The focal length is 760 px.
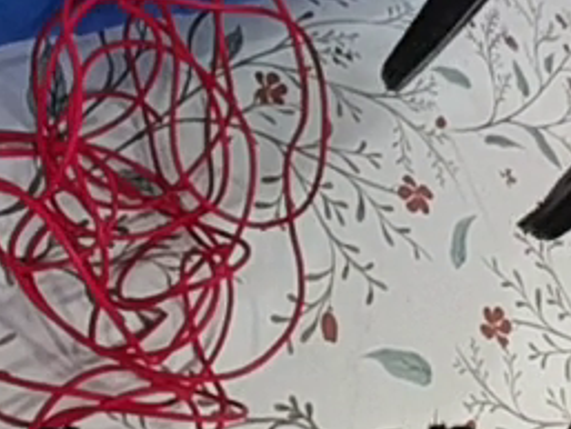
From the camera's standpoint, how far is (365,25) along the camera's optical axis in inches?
13.04

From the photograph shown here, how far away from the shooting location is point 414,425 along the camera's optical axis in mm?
254

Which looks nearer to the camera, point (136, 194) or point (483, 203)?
point (136, 194)

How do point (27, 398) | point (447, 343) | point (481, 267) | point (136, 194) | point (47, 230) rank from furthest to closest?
point (481, 267)
point (447, 343)
point (136, 194)
point (47, 230)
point (27, 398)

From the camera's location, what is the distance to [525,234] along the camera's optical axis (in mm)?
336

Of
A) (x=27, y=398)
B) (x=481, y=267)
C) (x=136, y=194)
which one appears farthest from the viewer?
(x=481, y=267)

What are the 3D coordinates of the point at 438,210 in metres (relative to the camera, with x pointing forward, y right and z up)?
(0.308, 0.063, 0.001)

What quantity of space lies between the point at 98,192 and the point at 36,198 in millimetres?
22

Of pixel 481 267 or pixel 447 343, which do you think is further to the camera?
pixel 481 267

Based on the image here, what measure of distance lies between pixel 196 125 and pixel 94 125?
0.124 ft

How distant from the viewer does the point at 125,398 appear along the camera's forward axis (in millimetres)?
198

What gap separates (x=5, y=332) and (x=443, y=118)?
0.720 feet

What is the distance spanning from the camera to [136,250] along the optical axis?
0.220 metres

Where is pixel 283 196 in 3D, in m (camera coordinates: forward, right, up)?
(0.262, -0.001, 0.006)

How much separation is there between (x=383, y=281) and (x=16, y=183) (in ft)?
0.440

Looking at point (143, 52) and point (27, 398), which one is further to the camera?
point (143, 52)

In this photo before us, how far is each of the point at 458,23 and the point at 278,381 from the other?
124 mm

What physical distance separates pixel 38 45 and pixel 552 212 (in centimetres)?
15.6

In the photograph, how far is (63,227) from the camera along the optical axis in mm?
208

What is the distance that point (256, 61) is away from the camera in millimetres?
281

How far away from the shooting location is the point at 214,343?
22.4cm

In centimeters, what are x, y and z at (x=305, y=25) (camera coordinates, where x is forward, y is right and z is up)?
(30.7, 0.9, 7.8)

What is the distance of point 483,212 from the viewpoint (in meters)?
0.324
